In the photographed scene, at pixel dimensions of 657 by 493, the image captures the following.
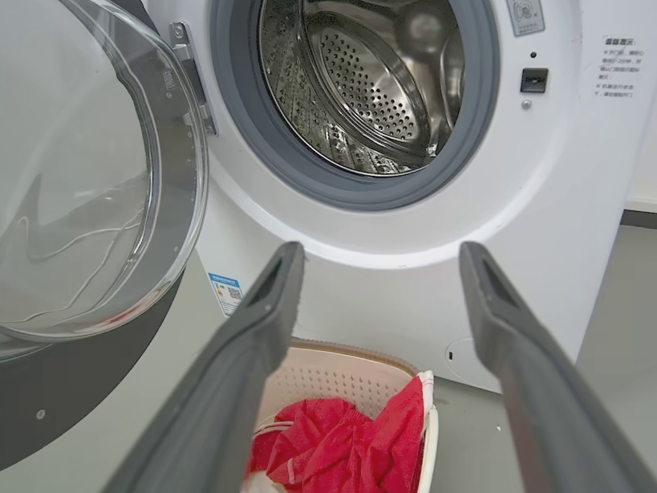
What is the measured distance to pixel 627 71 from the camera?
291mm

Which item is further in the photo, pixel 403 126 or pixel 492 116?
pixel 403 126

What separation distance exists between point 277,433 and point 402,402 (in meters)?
0.211

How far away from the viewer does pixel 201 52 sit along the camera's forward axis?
50.2 cm

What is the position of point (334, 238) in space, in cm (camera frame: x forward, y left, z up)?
(57.3, -0.7, 1.1)

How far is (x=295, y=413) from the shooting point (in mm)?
589

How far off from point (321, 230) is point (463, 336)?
0.251m

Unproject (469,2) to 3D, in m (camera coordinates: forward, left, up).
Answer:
(0.332, -0.124, 0.217)

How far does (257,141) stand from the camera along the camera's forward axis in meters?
0.546

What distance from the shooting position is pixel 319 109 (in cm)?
82.1

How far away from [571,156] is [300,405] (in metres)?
0.483

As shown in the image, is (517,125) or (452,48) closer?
(517,125)

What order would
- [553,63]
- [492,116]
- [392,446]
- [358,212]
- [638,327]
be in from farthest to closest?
[638,327] → [358,212] → [392,446] → [492,116] → [553,63]

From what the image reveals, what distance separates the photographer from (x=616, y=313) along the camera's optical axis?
0.708 meters

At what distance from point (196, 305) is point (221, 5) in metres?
0.637

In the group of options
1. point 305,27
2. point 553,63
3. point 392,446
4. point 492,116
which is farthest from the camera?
point 305,27

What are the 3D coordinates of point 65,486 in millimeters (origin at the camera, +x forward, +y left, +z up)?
(629, 387, -354)

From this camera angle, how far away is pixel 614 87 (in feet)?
0.988

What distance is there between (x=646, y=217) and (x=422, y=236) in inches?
29.32

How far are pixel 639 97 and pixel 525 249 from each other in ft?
0.606

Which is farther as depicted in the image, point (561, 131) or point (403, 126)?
point (403, 126)

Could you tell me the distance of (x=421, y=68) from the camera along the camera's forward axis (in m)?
0.747

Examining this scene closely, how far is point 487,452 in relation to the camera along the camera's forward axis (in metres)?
0.554
